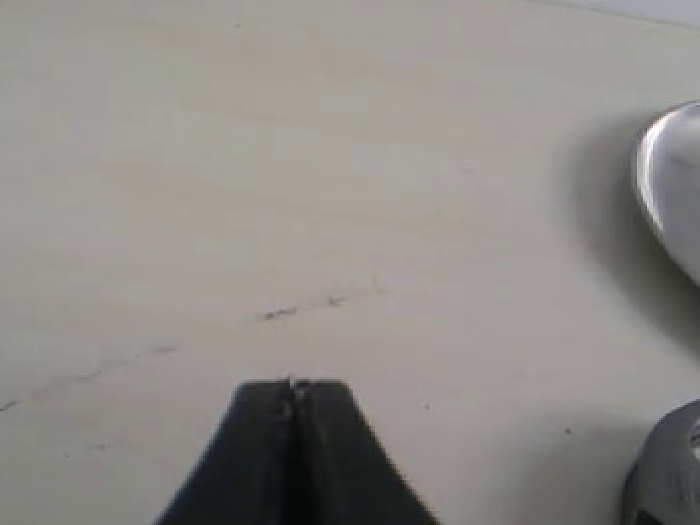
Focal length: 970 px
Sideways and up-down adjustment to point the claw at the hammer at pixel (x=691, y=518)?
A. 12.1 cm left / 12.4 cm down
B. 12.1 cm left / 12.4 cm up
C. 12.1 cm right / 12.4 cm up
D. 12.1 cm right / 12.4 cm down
D.
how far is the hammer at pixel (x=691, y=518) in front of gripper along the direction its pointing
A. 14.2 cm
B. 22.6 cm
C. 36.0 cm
A.
